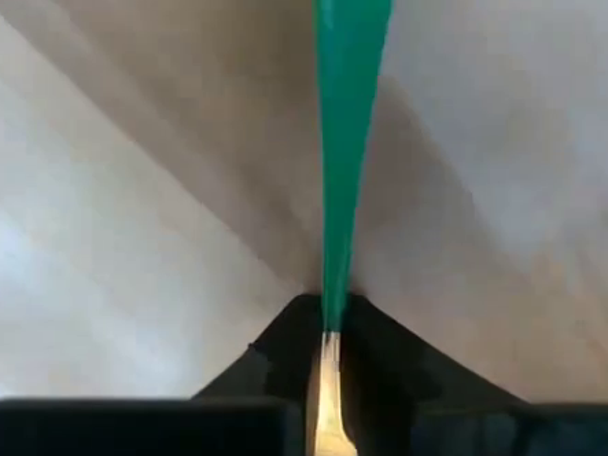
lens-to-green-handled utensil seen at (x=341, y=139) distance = 8.6 cm
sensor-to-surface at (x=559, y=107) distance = 8.4 cm
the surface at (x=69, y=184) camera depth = 9.0 cm
